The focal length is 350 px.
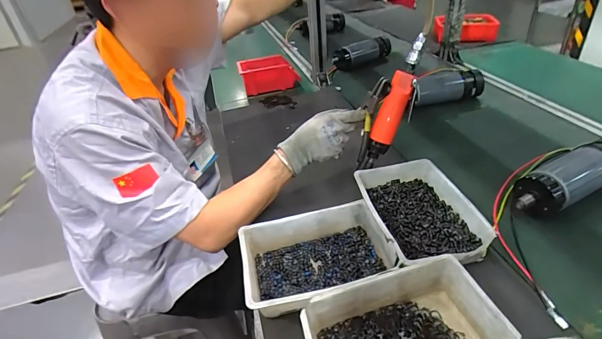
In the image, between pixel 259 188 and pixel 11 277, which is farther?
pixel 11 277

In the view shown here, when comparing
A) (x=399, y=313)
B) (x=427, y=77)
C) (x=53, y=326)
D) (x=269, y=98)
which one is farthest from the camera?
(x=53, y=326)

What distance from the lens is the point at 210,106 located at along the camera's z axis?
1048mm

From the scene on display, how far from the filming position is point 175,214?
1.796ft

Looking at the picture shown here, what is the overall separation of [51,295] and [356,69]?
159.8 cm

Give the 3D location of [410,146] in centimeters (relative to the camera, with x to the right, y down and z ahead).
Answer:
(23.2, -4.8, 75.1)

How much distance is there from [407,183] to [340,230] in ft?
0.52

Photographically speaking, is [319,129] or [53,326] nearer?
[319,129]

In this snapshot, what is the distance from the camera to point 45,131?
50.8cm

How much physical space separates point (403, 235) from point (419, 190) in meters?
0.11

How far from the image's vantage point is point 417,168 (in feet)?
2.08

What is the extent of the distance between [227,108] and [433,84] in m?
0.60

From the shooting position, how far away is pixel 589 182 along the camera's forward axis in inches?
22.81

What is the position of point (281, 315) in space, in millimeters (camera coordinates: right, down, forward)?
(-26, 191, 464)

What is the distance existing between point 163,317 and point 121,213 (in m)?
0.42

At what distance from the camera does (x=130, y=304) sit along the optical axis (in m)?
0.71

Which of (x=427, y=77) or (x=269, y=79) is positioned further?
(x=269, y=79)

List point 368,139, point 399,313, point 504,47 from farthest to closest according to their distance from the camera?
point 504,47, point 368,139, point 399,313

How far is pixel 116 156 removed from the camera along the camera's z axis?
0.51 m

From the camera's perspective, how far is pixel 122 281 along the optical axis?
0.71 meters

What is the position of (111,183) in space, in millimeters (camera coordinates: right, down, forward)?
(-278, 20, 520)

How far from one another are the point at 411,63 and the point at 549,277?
15.59 inches

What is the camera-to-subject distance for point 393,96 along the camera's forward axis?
605 millimetres
